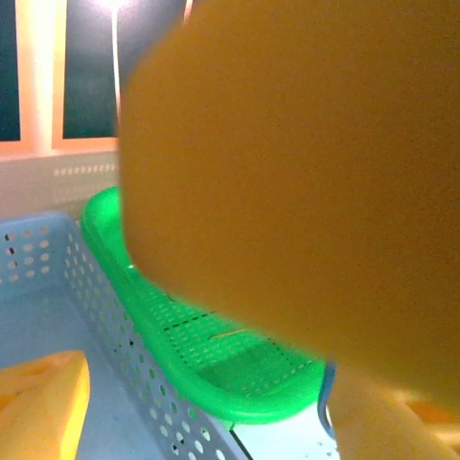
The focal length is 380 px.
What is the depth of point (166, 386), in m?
0.26
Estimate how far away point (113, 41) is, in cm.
38.1
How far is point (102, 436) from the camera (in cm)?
28.0
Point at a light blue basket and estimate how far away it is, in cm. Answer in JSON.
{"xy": [35, 297], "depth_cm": 36.6}
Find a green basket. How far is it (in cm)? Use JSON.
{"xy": [242, 378], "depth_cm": 34.9}
